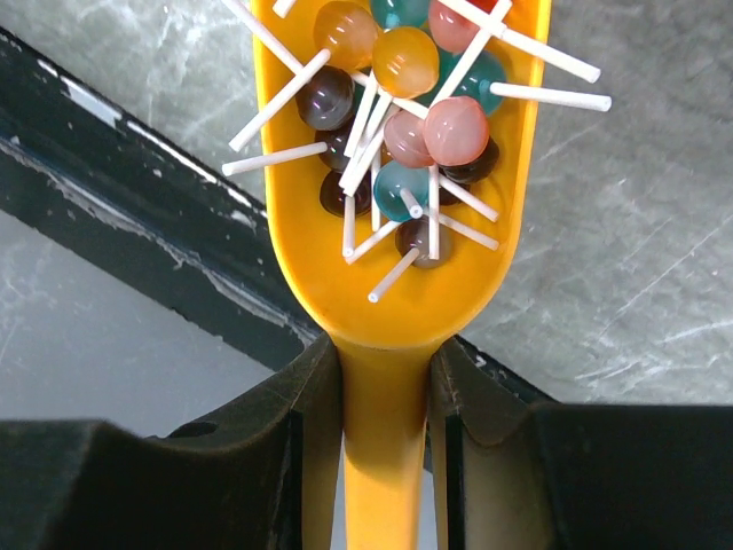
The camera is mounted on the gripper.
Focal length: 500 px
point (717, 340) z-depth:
27 centimeters
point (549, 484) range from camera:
3 centimeters
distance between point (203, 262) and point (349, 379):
23 centimeters
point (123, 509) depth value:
4 centimeters
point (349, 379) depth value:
13 centimeters
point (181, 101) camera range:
27 centimeters
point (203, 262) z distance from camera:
33 centimeters
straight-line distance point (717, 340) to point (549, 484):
31 centimeters
